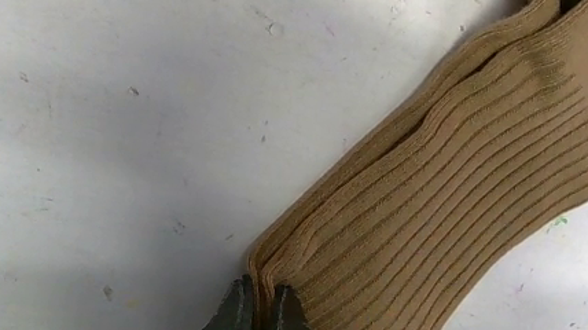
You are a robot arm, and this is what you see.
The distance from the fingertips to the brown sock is 4.7 in.
